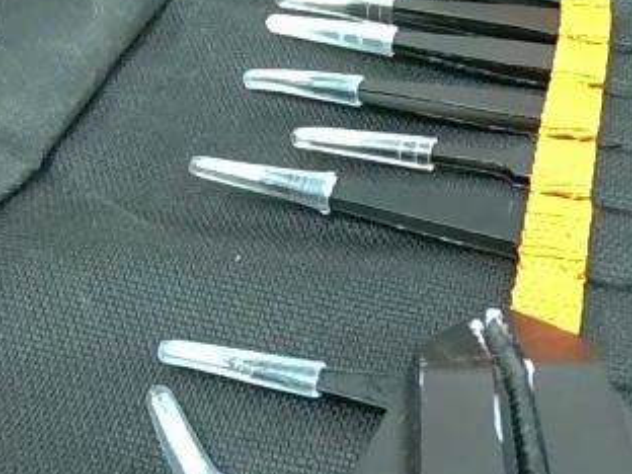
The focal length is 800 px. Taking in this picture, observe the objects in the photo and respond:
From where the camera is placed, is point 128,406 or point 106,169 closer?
point 128,406

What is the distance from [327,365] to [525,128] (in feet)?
0.19

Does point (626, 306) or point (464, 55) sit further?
point (464, 55)

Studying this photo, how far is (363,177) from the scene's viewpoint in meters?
0.14

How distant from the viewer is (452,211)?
0.13 metres

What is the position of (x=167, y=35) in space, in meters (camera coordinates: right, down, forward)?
(-0.031, -0.042, 0.175)

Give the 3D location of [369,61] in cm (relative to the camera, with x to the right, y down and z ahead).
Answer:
(1.1, -3.5, 16.0)

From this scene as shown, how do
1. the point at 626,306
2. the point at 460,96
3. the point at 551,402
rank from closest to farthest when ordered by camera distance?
the point at 551,402 → the point at 626,306 → the point at 460,96

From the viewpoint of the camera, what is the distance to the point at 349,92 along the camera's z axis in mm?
151

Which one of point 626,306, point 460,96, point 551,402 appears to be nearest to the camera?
point 551,402

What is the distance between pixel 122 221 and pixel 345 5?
0.07 meters

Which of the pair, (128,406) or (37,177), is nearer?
(128,406)

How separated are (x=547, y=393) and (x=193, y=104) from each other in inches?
4.23

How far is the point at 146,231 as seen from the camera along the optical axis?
0.14 m

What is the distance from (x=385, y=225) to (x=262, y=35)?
6.0 centimetres

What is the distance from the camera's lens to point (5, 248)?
0.444ft

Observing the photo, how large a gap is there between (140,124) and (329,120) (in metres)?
0.04

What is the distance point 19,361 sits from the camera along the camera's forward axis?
12.1 centimetres

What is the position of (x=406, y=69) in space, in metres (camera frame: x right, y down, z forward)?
(0.018, -0.033, 0.157)

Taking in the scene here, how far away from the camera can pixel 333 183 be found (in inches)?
5.35

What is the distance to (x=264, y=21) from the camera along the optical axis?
0.17 metres

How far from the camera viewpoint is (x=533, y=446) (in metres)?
0.07

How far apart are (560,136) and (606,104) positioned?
1.8cm
